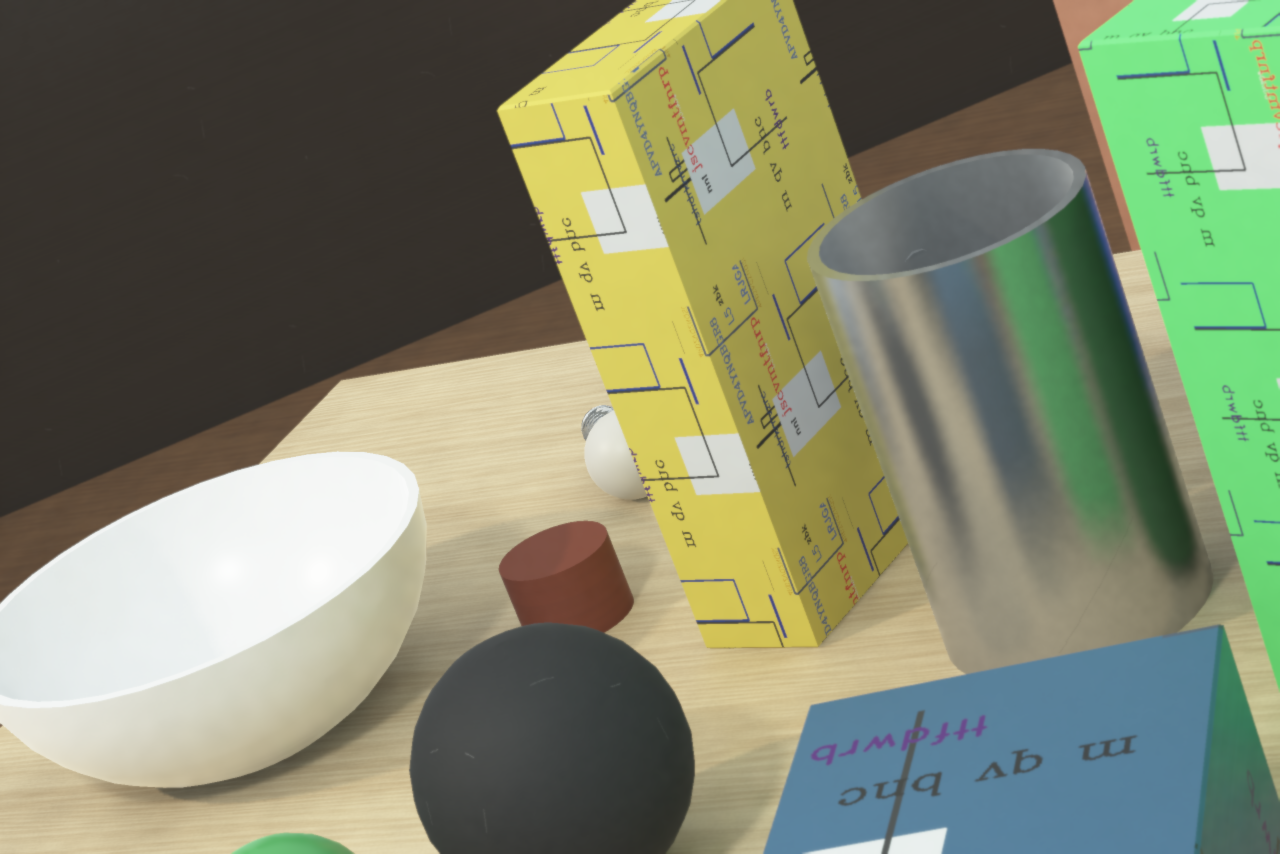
I'd like the distance from the camera to pixel (219, 604). (Unit: inches) Tell me briefly.
=> Maybe 36.9 inches.
What depth would a depth sensor at the camera report for the bowl at (209, 605), in inches? Tell me briefly.
=> 36.9 inches or so.
Say the depth of the cylinder at (567, 577). (Unit: inches) Tell me briefly.
=> Close to 34.0 inches.
dist the bowl at (209, 605) to pixel (391, 639), in inches? Tell me briefly.
=> About 4.0 inches.
I need the actual distance from the ball at (552, 748) to pixel (219, 604), not the on-screen one. (Unit: inches) Tell me briefly.
=> About 10.1 inches.
